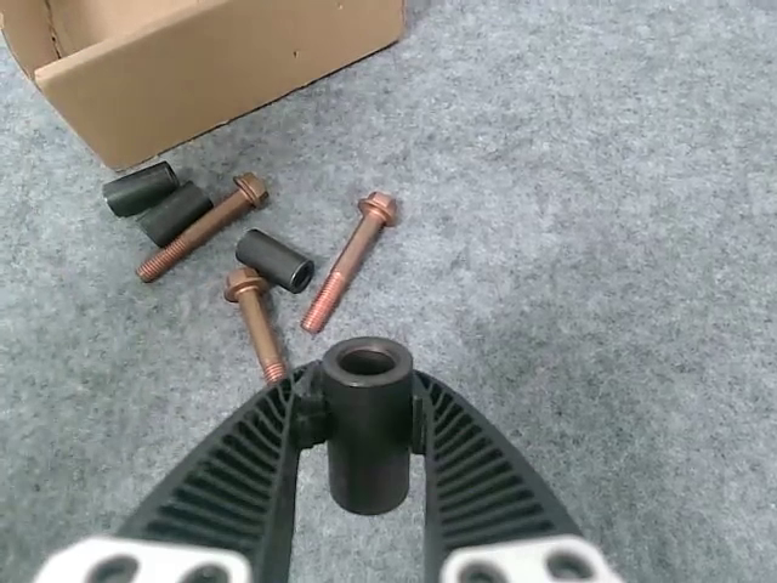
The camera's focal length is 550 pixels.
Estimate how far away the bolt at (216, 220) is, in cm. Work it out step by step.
Physical size ≈ 7.4 cm
Opposite edges: (149, 282), (260, 180)
Apparent size = √((260 − 149)² + (282 − 180)²) = 151 px
Depth = focal length × physical size ÷ apparent size = 550 × 7.4 ÷ 151 = 27.0 cm
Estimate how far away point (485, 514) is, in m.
0.087
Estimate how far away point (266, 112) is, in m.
0.316
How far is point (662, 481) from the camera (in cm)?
22.0
